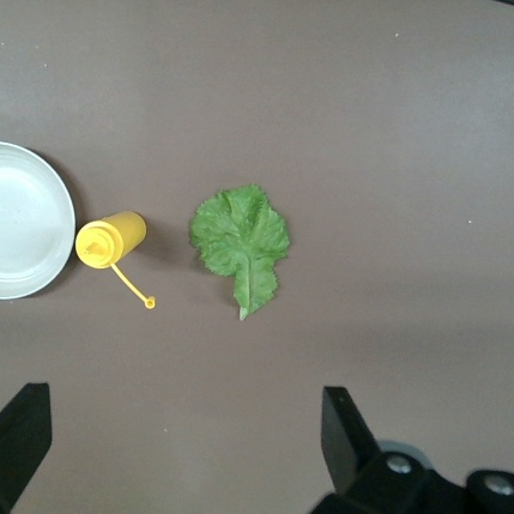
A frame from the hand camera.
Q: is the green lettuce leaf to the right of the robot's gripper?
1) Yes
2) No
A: 1)
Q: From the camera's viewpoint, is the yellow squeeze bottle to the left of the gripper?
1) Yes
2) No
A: 1)
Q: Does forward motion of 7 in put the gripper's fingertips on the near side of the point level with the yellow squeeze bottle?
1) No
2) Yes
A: 2)
